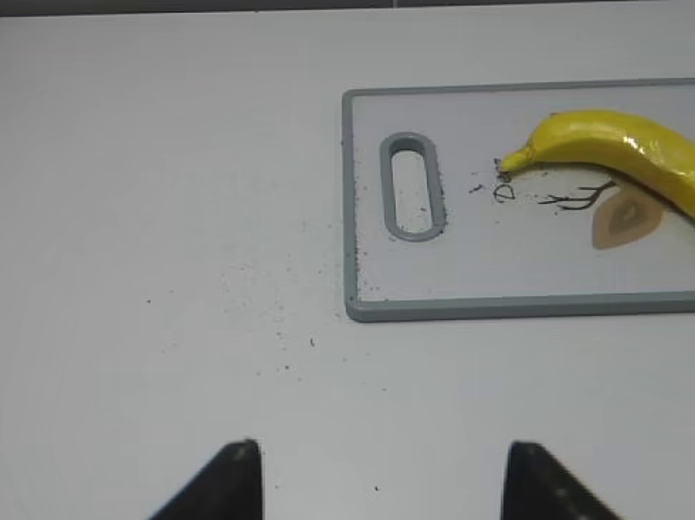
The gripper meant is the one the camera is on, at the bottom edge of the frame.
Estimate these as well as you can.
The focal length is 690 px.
what sideways move puts the gripper in line with the banana at (x=631, y=145) in mm? A rough figure will do. Answer in JSON. Positive means right.
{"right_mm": 164}

What's the approach distance from the fingertips to the cutting board at (x=509, y=251) in mm? A rough figure will do. Answer in JSON.
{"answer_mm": 325}

how much left or right till im lined up with the cutting board at (x=509, y=251)
Report lengths in mm. A rough figure will do. Answer in JSON. Use signs: + is right.
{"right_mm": 85}

After a 700 millimetres push forward along its pointing axis, is the end effector still shy of the banana at (x=631, y=145)? Answer in JSON.
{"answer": false}

In the end effector frame, what up/down move lines me up with the banana at (x=631, y=145) in mm? A rough figure will do. Answer in JSON. Count down as positive.
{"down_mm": -15}

